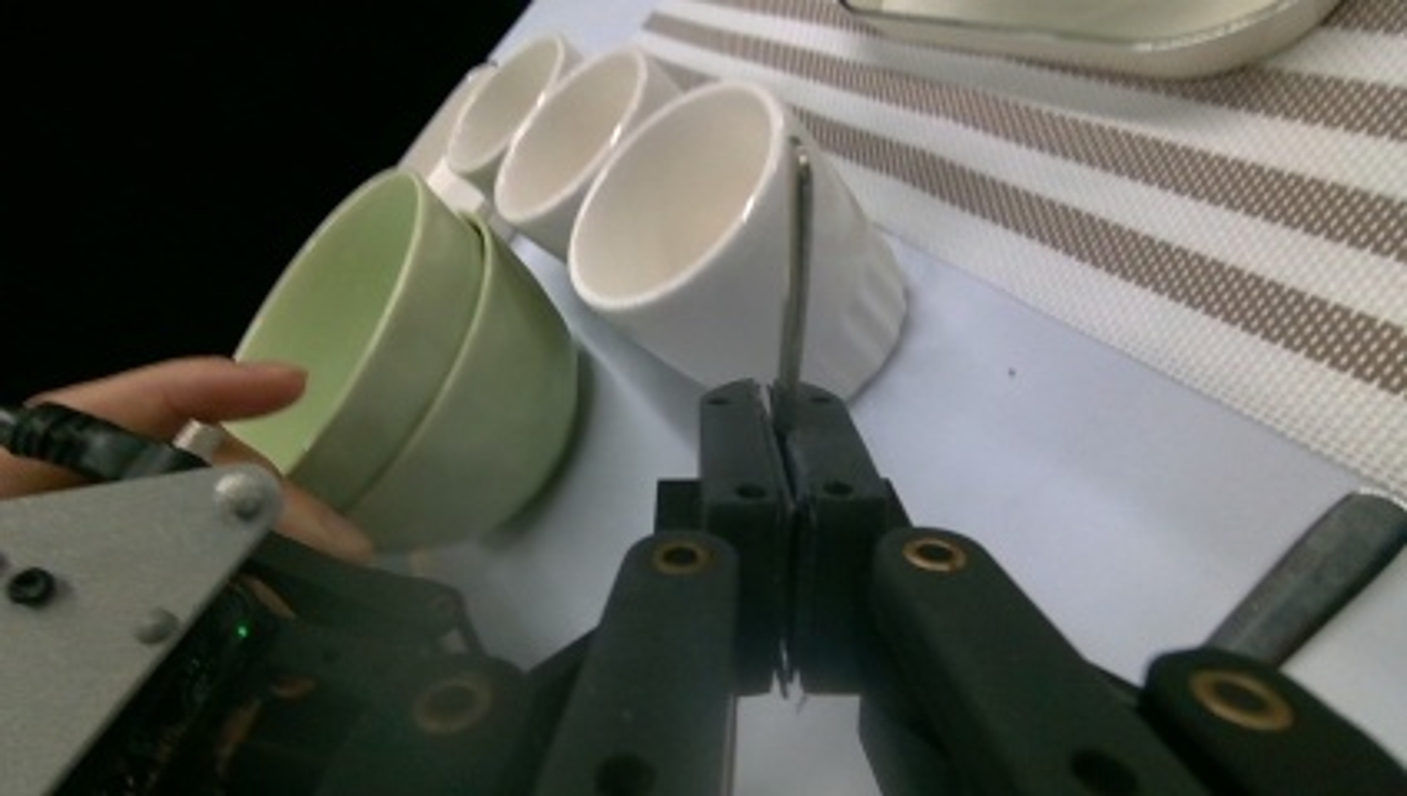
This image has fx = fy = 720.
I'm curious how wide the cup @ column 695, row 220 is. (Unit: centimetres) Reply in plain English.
To fit around the cup @ column 695, row 220, the fingers should spread 5.6 cm.
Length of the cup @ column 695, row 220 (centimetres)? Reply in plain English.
End to end, the cup @ column 695, row 220 spans about 8.6 cm.
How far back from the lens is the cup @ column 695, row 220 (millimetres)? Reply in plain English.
In this image, the depth of the cup @ column 695, row 220 is roughly 196 mm.
